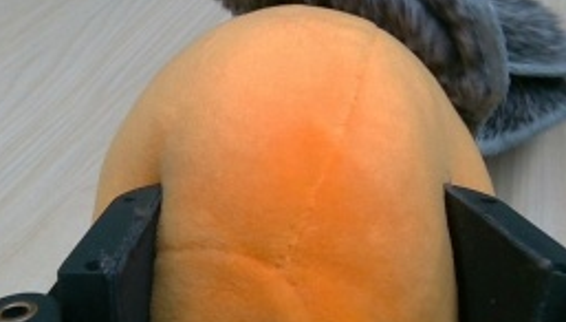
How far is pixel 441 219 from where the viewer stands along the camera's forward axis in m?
0.086

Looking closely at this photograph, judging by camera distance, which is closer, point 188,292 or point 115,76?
point 188,292

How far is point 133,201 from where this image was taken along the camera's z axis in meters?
0.082

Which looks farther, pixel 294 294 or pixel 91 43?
pixel 91 43

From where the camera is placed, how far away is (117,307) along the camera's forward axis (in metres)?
0.063

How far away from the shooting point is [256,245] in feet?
0.246

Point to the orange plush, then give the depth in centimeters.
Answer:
(300, 199), 7.6 centimeters

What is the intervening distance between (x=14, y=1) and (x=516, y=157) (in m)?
0.429

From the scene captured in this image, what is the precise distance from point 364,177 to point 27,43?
1.197 ft

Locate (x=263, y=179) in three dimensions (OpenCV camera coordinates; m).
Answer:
(-0.003, 0.003, 0.077)

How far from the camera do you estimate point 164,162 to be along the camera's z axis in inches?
3.39

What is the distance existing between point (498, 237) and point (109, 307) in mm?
59

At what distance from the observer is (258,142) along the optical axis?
0.080m

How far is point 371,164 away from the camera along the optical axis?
0.079 m

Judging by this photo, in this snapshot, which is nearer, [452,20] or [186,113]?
[186,113]

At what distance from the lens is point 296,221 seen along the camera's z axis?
0.075 metres

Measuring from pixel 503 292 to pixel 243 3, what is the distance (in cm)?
10.5

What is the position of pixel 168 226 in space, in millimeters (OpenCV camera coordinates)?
(-20, 11, 80)
